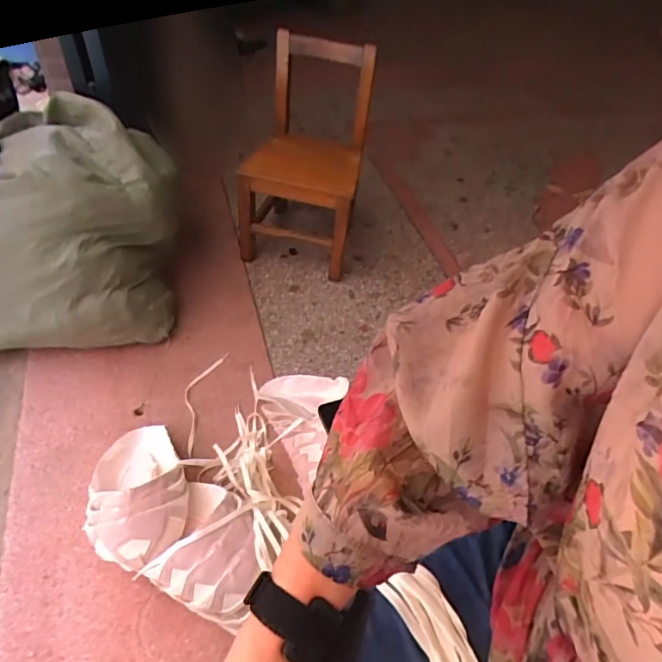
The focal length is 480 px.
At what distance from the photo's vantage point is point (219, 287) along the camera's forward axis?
4.092 ft

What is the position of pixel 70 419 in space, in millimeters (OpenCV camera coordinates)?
(-525, 178, 967)

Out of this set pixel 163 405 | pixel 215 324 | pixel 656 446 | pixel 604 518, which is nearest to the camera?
pixel 656 446

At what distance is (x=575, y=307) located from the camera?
227 mm

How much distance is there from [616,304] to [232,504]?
26.50 inches

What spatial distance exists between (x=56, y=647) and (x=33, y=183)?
0.75 metres

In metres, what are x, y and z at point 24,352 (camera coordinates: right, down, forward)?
(-0.678, 0.047, 1.060)

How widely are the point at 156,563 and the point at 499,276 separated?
0.64 m

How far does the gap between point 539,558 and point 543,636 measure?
5.1 cm

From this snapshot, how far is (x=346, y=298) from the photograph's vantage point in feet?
4.22

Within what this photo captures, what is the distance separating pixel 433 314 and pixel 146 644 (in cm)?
72.4

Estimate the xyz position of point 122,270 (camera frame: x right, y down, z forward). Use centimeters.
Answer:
(-41.7, -12.1, 95.9)

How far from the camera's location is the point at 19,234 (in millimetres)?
861

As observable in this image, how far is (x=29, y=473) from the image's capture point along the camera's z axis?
2.882ft

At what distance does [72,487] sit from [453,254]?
1170mm

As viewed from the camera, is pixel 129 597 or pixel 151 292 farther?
pixel 151 292

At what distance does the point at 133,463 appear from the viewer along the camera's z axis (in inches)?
34.18

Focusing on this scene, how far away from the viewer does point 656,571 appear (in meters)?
0.19

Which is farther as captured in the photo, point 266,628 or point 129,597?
point 129,597

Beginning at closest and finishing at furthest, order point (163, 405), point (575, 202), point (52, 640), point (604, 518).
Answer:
point (604, 518), point (52, 640), point (163, 405), point (575, 202)

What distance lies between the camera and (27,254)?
0.88 m

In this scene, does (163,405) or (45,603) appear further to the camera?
(163,405)

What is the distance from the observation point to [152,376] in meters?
1.05
